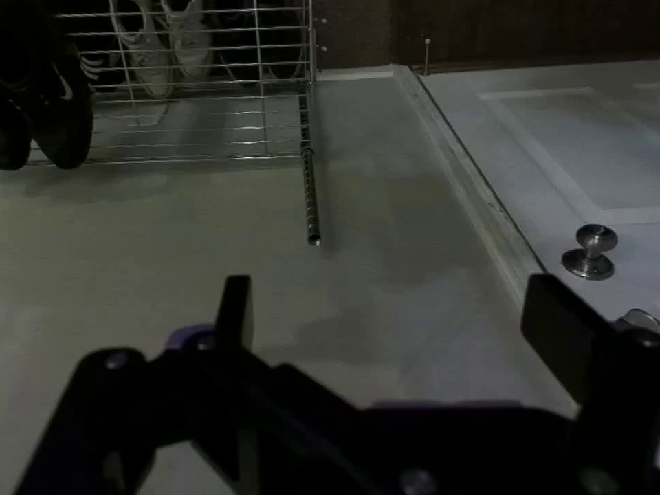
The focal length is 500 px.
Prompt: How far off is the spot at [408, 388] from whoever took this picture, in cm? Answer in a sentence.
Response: The spot at [408, 388] is at a depth of 58.2 cm.

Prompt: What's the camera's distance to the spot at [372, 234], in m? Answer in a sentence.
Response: The spot at [372, 234] has a depth from the camera of 0.820 m.

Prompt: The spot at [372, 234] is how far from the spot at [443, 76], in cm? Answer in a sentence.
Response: distance from the spot at [443, 76] to the spot at [372, 234] is roughly 80.6 cm

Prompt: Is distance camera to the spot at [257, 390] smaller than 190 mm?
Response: yes

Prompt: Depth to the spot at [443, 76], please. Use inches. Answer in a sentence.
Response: The spot at [443, 76] appears at a camera distance of 56.6 in.

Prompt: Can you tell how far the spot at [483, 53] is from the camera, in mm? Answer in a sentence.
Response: The depth of the spot at [483, 53] is 1534 mm.

